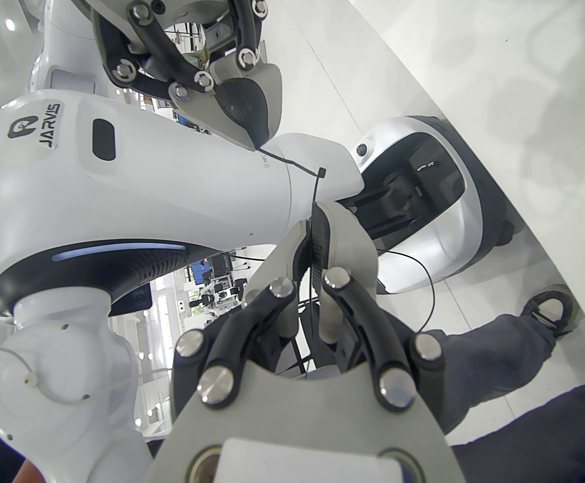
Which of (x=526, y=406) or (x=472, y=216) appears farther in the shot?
(x=526, y=406)

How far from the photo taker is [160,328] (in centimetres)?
377.0

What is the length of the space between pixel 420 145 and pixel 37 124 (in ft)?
2.989

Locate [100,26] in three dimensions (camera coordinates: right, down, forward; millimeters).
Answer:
(-73, -81, 80)

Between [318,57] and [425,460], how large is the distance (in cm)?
202.7

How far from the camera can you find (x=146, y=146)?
30.5 cm

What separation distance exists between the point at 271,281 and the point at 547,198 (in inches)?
11.45

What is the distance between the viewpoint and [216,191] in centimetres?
35.5

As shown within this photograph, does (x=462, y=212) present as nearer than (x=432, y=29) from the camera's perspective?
No

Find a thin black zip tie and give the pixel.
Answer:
(297, 164)

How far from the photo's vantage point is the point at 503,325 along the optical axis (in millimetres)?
610

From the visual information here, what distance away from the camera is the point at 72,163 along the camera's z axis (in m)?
0.239

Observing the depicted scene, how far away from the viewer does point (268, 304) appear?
0.083 meters

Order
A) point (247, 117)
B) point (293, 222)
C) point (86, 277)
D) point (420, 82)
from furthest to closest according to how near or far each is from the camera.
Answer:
1. point (293, 222)
2. point (420, 82)
3. point (86, 277)
4. point (247, 117)

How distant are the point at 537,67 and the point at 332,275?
29.8 cm

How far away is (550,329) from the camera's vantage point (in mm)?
614

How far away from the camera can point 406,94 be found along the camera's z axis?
106.6 cm

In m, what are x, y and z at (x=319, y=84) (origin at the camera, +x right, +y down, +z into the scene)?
(0.199, -1.108, 1.613)
